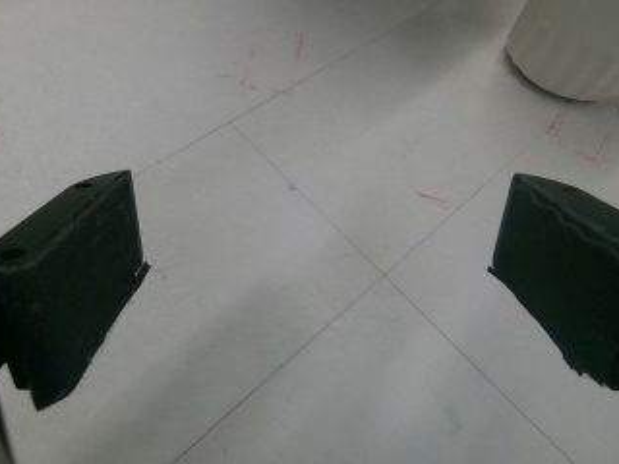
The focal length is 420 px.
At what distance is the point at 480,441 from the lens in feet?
0.42

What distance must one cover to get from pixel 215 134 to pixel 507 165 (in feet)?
0.41

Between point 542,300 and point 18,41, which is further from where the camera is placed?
point 18,41

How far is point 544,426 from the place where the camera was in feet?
0.44

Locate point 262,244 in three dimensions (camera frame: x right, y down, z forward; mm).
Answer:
(-18, 5, 153)

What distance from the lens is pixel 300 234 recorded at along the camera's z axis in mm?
157

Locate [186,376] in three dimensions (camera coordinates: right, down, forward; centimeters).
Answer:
(-3.8, 4.5, 12.8)

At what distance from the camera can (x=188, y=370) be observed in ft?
0.42

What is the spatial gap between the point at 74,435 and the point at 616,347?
5.15 inches

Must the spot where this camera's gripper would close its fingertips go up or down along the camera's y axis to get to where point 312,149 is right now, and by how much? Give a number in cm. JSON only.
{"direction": "up", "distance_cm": 3.0}

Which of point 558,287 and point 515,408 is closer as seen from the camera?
point 558,287

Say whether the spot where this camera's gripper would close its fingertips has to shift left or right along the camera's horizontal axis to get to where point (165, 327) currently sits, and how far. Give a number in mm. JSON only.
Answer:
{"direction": "left", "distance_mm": 47}

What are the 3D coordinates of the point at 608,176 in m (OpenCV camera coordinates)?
(0.130, -0.024, 0.188)

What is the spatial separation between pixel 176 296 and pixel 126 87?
0.337ft

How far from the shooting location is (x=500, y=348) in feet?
0.47

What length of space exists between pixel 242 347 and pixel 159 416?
0.03 meters

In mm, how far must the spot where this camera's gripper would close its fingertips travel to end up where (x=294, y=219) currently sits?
53

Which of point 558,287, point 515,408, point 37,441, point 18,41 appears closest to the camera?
point 558,287

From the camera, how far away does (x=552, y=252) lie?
7.9cm

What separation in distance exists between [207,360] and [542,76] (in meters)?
0.20

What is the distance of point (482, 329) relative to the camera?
0.15 meters

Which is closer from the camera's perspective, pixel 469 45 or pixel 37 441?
pixel 37 441

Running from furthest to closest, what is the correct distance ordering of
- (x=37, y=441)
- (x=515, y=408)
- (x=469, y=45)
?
1. (x=469, y=45)
2. (x=515, y=408)
3. (x=37, y=441)

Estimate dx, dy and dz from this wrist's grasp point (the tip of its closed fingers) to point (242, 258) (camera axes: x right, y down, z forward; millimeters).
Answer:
(-24, 14, 42)

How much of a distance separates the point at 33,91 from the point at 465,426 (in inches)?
8.31

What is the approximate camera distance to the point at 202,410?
12.3 cm

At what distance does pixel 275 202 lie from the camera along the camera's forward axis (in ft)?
0.54
